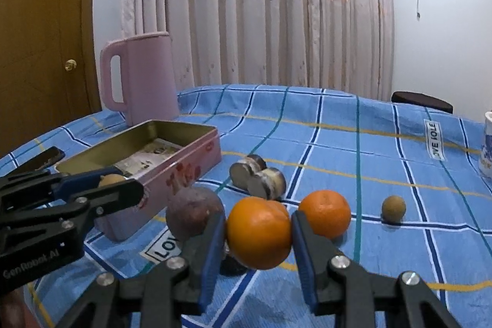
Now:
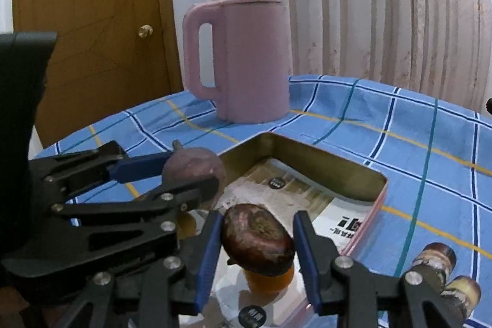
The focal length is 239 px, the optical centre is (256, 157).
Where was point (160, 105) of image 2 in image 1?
[85, 120]
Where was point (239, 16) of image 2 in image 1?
[137, 48]
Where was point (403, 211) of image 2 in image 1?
[241, 153]
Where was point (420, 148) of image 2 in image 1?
[272, 121]
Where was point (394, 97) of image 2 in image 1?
[254, 91]
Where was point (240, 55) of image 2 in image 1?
[139, 76]
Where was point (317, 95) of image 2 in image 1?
[198, 101]
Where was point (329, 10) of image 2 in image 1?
[226, 33]
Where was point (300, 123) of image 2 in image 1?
[184, 120]
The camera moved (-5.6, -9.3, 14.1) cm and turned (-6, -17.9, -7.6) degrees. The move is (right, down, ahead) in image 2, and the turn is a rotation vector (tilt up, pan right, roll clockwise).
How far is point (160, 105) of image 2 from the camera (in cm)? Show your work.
Same point in image 1: (85, 120)
Lens distortion: too large to triangulate
Depth ≈ 43.7 cm
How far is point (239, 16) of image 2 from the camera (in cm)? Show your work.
Same point in image 1: (137, 48)
Lens distortion: too large to triangulate
Depth ≈ 32.2 cm
